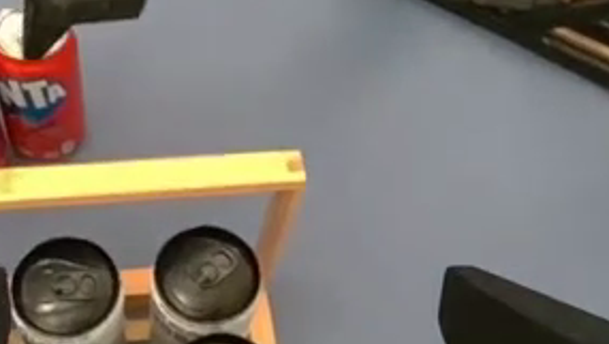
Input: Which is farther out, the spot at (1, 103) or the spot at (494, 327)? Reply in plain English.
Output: That's the spot at (1, 103).
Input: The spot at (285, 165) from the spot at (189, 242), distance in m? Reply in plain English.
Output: 0.064 metres
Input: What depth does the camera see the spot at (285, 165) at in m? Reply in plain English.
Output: Around 0.367 metres.
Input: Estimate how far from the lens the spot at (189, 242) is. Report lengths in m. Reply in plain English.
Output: It's roughly 0.352 metres from the lens.
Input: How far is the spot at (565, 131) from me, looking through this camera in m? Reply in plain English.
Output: 0.671 metres, roughly.
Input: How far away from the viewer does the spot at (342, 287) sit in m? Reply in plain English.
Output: Approximately 0.532 metres.
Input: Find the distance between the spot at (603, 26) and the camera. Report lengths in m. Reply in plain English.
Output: Looks like 0.733 metres.
